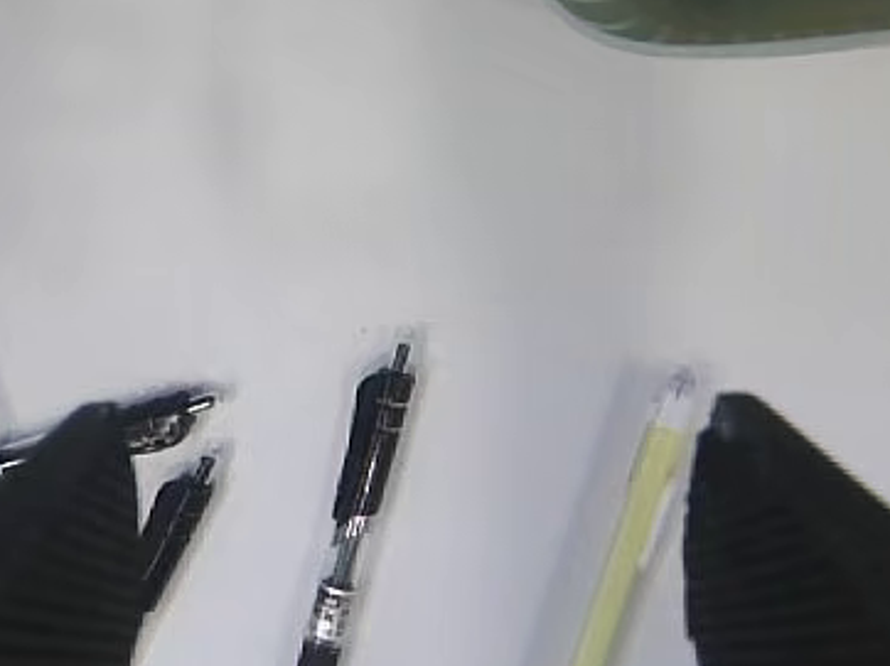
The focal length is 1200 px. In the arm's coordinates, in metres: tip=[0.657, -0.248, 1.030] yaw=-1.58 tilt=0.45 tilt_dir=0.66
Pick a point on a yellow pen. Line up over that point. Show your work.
Yellow pen: pixel (669, 433)
Going straight down, the gripper lands at: (622, 206)
Offset right in the image ≈ 0.015 m
Offset up in the image ≈ -0.061 m
Image right, in the arm's axes = (cos(yaw), sin(yaw)) = (cos(-1.58), sin(-1.58)) = (-0.009, -1.000)
Image up, in the arm's axes = (-sin(yaw), cos(yaw)) = (1.000, -0.009)
Move = offset right * image right + offset up * image up = 0.015 * (-0.009, -1.000) + (-0.061) * (1.000, -0.009) = (-0.061, -0.014) m
New position = tip + move = (0.657, -0.248) + (-0.061, -0.014) = (0.596, -0.262) m
Distance to move = sqrt((-0.061)^2 + (-0.014)^2) = 0.063 m
Already lined up (within 0.02 m)? 0.063 >= 0.02, so no
